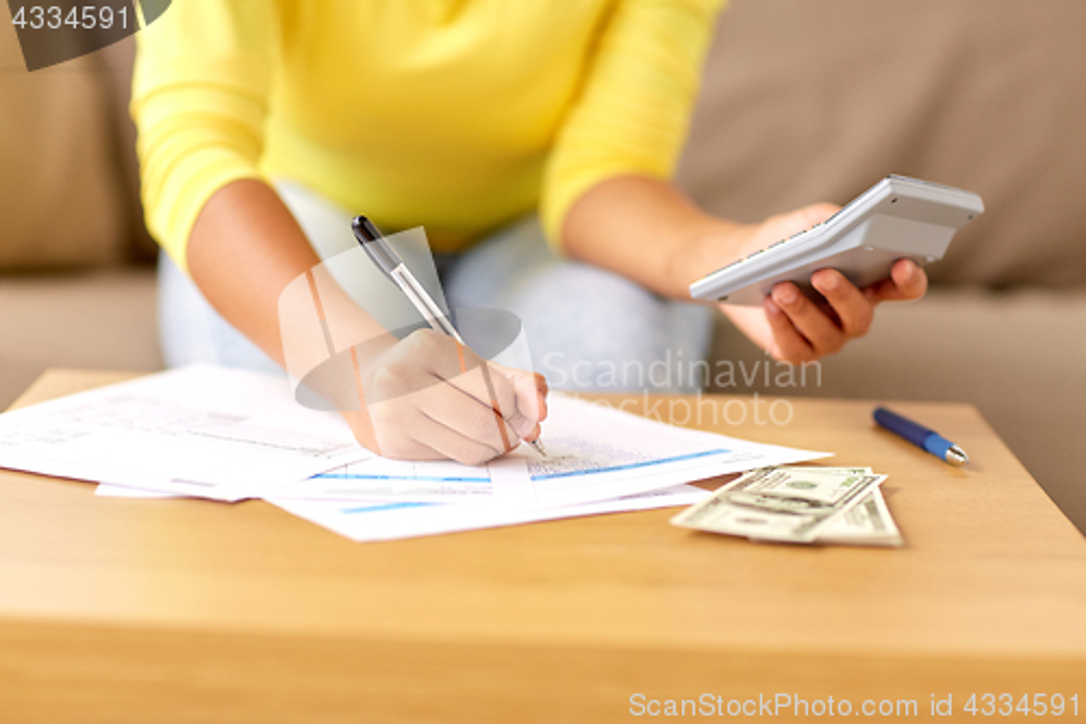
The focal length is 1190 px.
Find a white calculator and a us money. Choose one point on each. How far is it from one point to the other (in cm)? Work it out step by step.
White calculator: pixel (852, 242), depth ~ 59.8 cm
Us money: pixel (783, 503), depth ~ 55.3 cm
Gap across the image ~ 13.3 cm
Depth gap = 59.8 - 55.3 = 4.5 cm
Total distance = sqrt(gap across the image**2 + depth gap**2) = sqrt(13.3**2 + 4.5**2) = 14.0 cm
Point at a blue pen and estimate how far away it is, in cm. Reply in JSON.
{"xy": [922, 435], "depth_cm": 67.4}
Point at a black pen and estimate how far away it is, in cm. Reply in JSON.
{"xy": [409, 285], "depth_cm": 58.5}
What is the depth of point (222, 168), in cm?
73.8
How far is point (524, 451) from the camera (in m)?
0.621
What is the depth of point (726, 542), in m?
0.524
